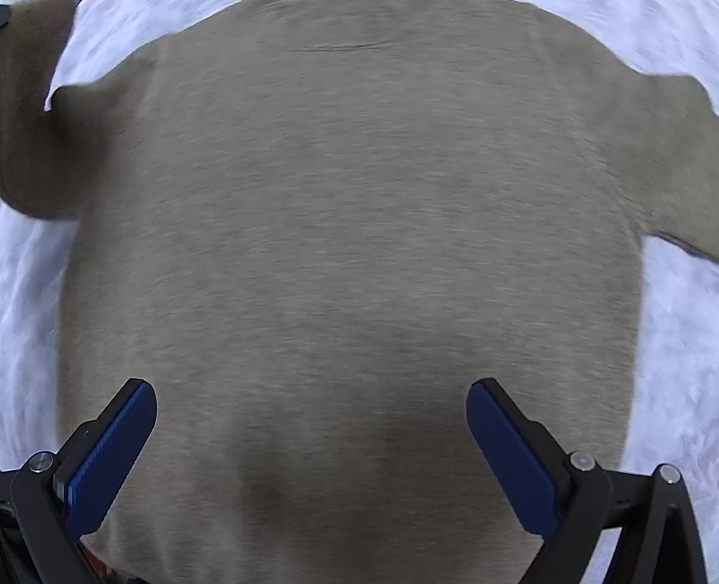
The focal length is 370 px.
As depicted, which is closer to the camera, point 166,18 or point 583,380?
point 583,380

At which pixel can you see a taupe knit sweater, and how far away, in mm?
[349, 226], 209 mm

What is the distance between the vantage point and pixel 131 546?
200 mm

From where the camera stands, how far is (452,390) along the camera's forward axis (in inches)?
7.41

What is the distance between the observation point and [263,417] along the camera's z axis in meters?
0.194

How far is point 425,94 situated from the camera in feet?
0.727

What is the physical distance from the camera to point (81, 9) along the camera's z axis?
294 millimetres

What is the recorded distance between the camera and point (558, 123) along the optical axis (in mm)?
206

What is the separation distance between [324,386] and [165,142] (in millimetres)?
210

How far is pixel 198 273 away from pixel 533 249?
202 mm

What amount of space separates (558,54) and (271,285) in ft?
0.880

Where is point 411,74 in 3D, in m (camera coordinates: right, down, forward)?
(0.041, -0.150, 0.225)

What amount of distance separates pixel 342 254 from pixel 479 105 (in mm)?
138

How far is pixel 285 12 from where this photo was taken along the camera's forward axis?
0.781 feet

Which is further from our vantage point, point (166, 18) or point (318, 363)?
point (166, 18)

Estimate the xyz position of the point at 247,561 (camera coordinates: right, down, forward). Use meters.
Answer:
(-0.065, 0.175, 0.185)

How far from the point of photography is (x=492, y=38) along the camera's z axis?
0.217 meters

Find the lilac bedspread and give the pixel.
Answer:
[710, 378]

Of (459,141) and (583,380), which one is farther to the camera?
(459,141)
